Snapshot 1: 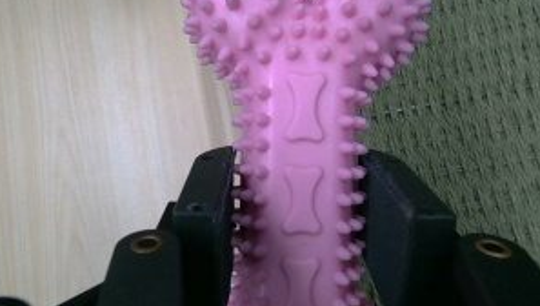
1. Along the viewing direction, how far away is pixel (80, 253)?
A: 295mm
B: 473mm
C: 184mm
A: 295mm
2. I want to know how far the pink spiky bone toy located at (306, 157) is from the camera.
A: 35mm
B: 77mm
B: 77mm
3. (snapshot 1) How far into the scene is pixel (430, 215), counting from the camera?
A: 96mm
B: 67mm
B: 67mm
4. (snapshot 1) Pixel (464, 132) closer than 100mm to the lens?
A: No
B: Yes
A: No
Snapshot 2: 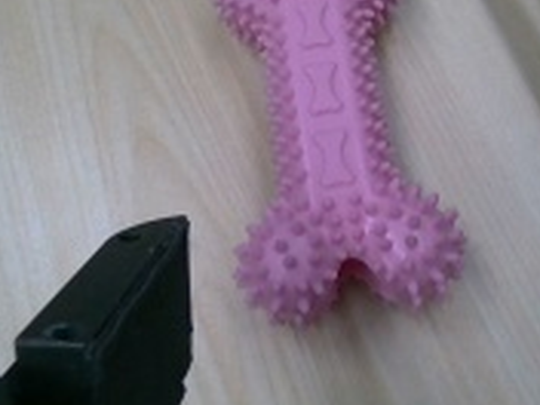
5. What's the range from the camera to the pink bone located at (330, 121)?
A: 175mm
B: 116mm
A: 175mm
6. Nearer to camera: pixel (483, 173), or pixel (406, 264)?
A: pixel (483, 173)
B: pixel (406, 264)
B: pixel (406, 264)
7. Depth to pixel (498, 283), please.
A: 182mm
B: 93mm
A: 182mm
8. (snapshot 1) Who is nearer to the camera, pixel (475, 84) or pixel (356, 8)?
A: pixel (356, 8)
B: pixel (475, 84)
A: pixel (356, 8)
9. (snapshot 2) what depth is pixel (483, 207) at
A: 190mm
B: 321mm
A: 190mm
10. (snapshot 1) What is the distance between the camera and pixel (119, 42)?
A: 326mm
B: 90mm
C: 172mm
A: 326mm
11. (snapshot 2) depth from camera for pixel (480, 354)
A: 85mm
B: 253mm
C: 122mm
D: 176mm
D: 176mm
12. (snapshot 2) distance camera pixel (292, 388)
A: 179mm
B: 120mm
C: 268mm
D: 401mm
A: 179mm
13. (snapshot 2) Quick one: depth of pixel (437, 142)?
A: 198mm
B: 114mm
A: 198mm
